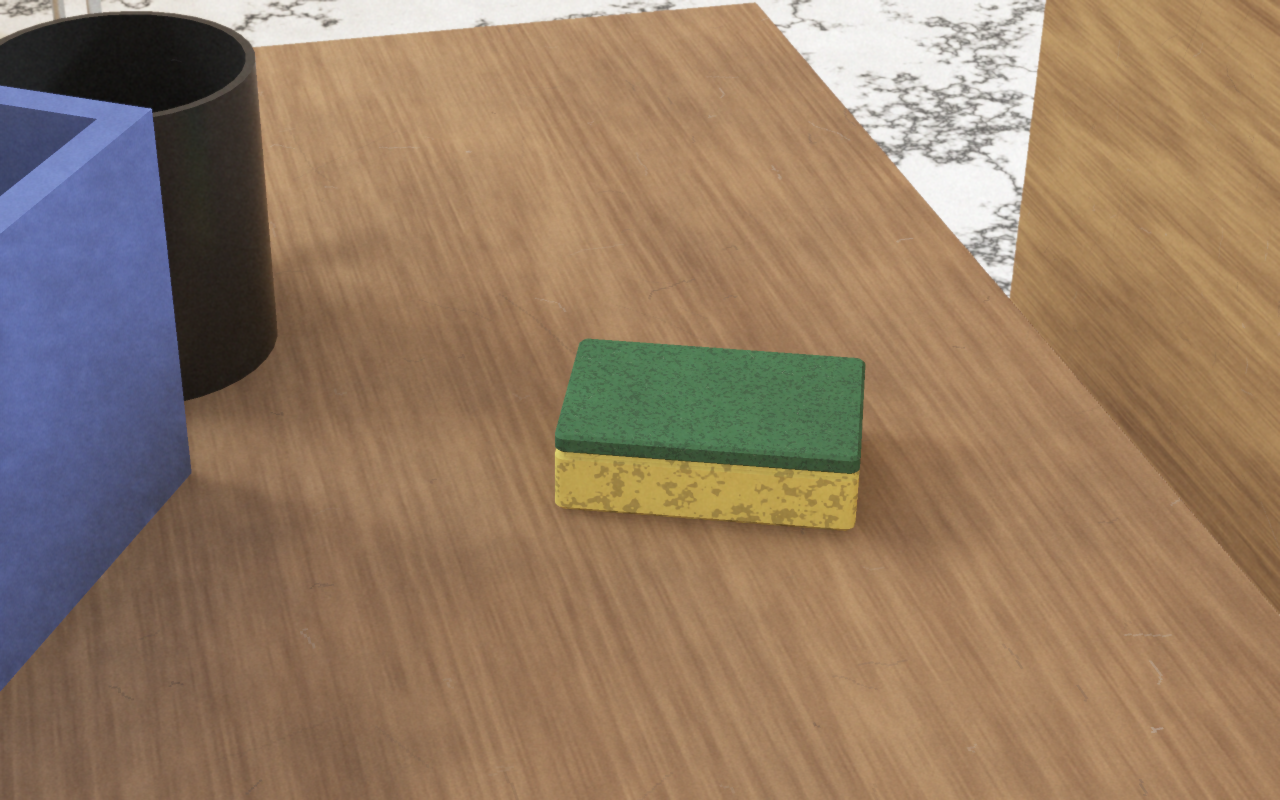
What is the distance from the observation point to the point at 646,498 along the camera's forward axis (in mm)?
643

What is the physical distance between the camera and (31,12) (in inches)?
102.28

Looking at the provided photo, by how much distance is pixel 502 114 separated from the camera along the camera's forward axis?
0.887m

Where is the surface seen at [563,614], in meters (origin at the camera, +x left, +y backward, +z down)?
(0.021, -0.607, 0.059)

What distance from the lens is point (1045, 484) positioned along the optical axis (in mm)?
666

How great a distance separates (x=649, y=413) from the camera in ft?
2.120

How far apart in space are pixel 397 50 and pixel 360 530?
1.170ft

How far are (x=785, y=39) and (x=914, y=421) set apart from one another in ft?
1.024

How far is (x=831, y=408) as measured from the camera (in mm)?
650

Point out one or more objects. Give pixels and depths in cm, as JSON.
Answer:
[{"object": "sponge", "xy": [711, 434], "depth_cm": 63.7}]

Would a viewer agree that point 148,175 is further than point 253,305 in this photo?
No

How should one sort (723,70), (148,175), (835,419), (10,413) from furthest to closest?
(723,70) > (835,419) > (148,175) > (10,413)

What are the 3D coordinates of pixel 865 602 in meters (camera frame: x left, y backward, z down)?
(-0.063, -0.614, 0.057)

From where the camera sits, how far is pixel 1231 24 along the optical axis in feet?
2.913

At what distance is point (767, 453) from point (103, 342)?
18.9cm

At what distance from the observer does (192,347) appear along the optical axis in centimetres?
69.0

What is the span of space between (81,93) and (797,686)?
31.9cm

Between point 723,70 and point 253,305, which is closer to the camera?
point 253,305
